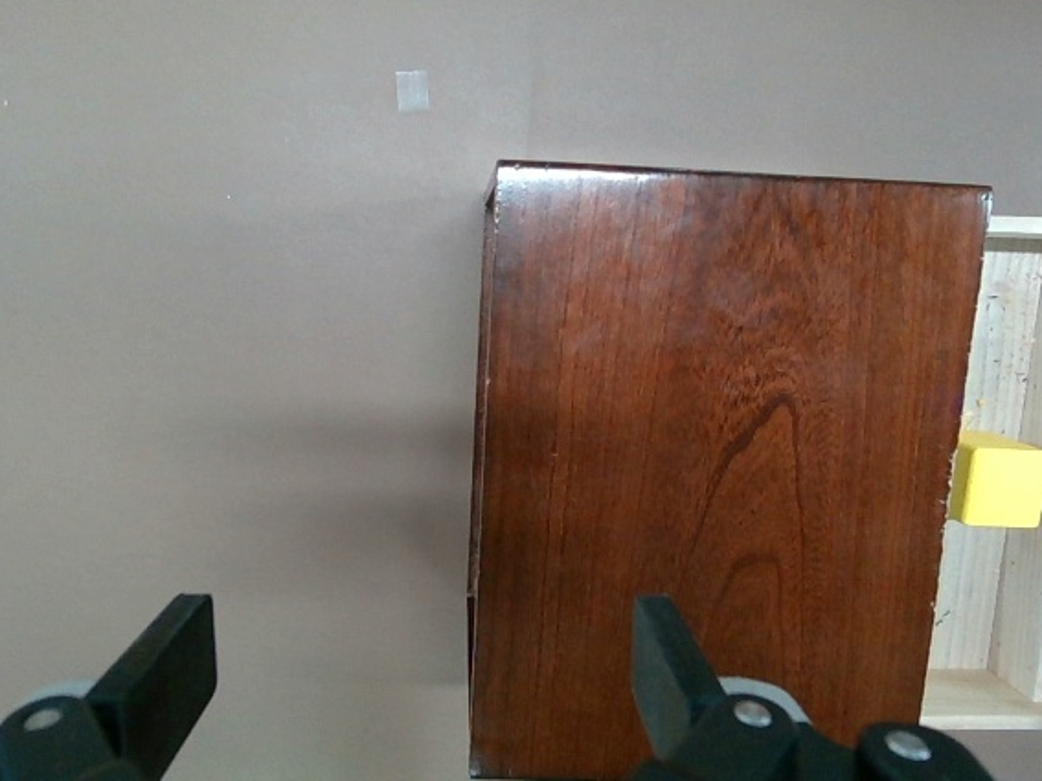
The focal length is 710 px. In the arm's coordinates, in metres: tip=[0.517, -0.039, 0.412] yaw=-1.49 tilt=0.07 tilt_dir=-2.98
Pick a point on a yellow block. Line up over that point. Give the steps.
Yellow block: at (1000, 473)
Going straight down, the gripper lands at: (453, 343)
Offset right in the image ≈ 0.330 m
Offset up in the image ≈ -0.061 m
Image right, in the arm's axes = (cos(yaw), sin(yaw)) = (cos(-1.49), sin(-1.49)) = (0.081, -0.997)
Image up, in the arm's axes = (-sin(yaw), cos(yaw)) = (0.997, 0.081)
Move = offset right · image right + offset up · image up = 0.330 · (0.081, -0.997) + (-0.061) · (0.997, 0.081) = (-0.034, -0.334) m
New position = tip + move = (0.517, -0.039) + (-0.034, -0.334) = (0.483, -0.373) m
Distance to move = √((-0.034)² + (-0.334)²) = 0.336 m
Lined up already (within 0.02 m)? 0.336 ≥ 0.02, so no
